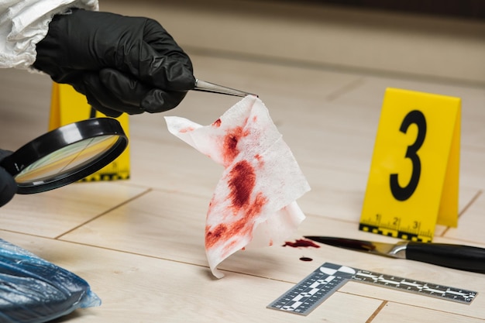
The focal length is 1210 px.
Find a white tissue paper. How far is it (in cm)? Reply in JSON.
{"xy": [245, 180], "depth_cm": 93.8}
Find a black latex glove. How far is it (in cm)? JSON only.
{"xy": [115, 62], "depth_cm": 99.1}
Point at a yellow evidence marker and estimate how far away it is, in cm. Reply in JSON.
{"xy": [414, 166], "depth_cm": 105.0}
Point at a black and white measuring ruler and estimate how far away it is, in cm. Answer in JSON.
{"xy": [345, 273], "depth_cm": 95.7}
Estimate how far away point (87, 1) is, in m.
1.08
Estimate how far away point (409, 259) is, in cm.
99.3
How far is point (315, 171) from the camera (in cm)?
124.3
